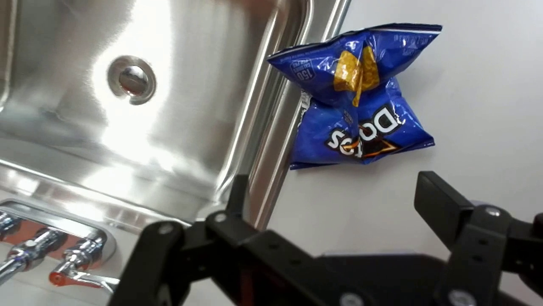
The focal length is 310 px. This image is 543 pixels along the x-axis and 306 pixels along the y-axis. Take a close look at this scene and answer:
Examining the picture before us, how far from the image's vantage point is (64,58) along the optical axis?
42.3 centimetres

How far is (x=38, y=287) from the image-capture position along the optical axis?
419 mm

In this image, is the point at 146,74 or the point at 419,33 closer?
the point at 419,33

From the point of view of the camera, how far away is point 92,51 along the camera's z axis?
1.373 feet

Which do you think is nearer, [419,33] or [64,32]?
[419,33]

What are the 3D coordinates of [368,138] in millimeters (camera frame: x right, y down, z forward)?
(87, -14, 288)

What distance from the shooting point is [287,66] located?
0.852ft

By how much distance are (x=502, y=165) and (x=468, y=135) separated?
0.050 metres

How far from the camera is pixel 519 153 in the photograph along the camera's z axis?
322 millimetres

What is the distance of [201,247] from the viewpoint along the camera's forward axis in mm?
112

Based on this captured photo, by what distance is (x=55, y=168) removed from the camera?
0.416m

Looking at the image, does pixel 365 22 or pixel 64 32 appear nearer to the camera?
pixel 365 22

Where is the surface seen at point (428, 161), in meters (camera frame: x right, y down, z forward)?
(0.165, 0.008, 0.332)

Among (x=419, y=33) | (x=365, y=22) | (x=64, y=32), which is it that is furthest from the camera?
(x=64, y=32)

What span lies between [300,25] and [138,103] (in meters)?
0.247

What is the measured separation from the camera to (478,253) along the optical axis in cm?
8.7

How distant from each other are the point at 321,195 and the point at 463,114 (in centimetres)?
16.7

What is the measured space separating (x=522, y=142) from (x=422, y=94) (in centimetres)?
11.5

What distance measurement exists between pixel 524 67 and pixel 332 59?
0.201 m

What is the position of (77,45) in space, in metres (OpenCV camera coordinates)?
(-0.263, -0.146, 0.418)

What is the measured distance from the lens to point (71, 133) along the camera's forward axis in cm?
45.1

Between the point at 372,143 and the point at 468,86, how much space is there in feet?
0.388

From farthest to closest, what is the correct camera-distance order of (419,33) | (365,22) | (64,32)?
(64,32) > (365,22) > (419,33)
